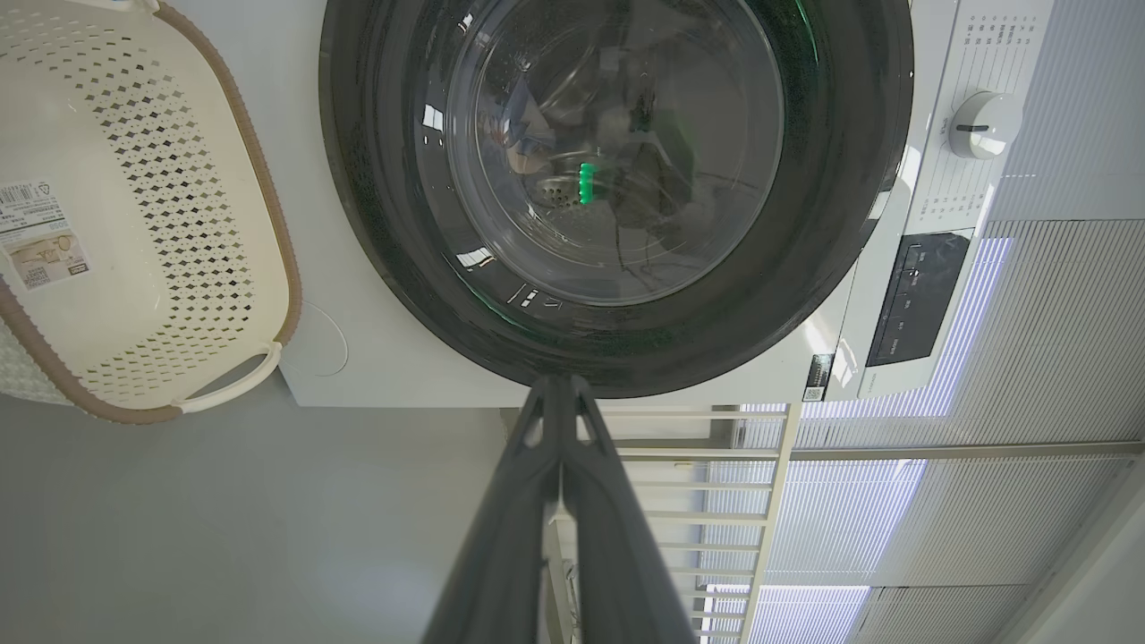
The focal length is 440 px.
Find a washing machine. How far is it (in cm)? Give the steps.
Pixel: (646, 195)
Edge pixels: (283, 203), (989, 203)
Apparent size = 989 − 283 = 706 px
Actual size ≈ 63.5 cm
Distance from the camera = focal length × actual size / apparent size = 440 × 63.5 / 706 = 39.6 cm
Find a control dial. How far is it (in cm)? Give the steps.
Pixel: (988, 117)
Edge pixels: (981, 160), (989, 92)
Apparent size = √((989 − 981)² + (160 − 92)²) = 68 px
Actual size ≈ 4.9 cm
Distance from the camera = focal length × actual size / apparent size = 440 × 4.9 / 68 = 31.7 cm
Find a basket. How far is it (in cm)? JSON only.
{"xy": [153, 296], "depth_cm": 39.4}
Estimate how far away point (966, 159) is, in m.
0.334
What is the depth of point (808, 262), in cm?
35.1
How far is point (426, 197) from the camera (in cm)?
36.7
